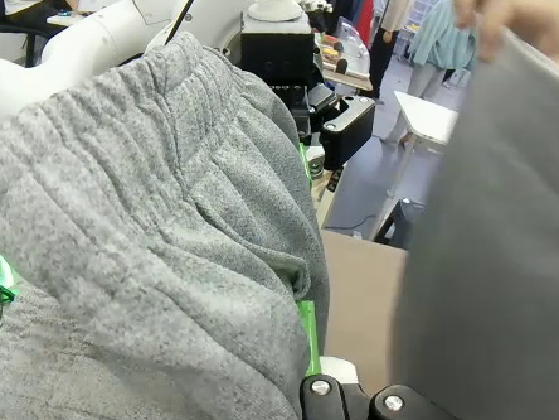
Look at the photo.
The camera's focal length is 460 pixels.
shallower of the surface at x=341, y=212 and the surface at x=408, y=116 ... surface at x=408, y=116
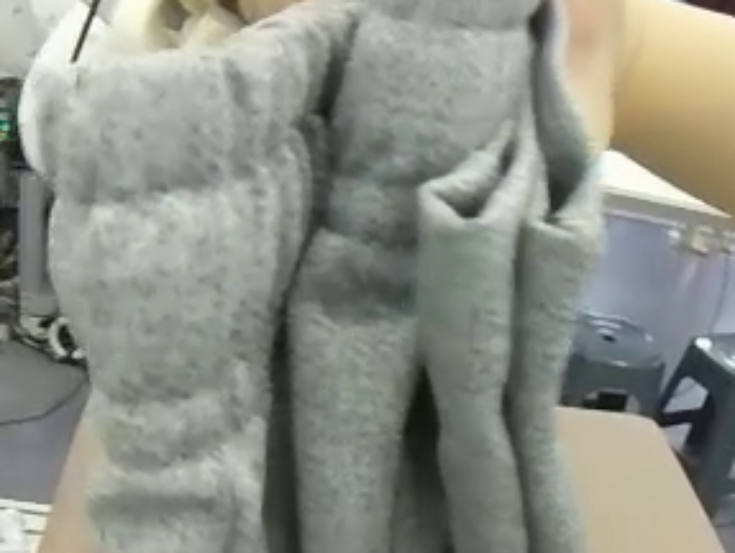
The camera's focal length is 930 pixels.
shallower of the surface at x=662, y=469 and the surface at x=700, y=293 ... surface at x=662, y=469
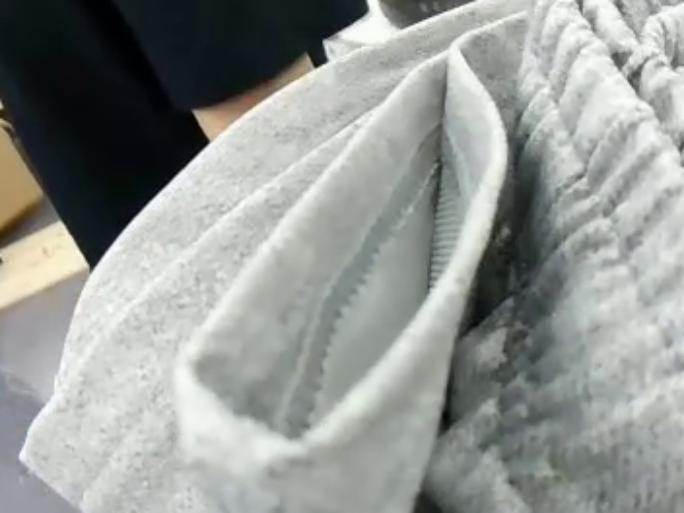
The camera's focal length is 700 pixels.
shallower of the surface at x=30, y=53 and the surface at x=35, y=251 ... surface at x=30, y=53
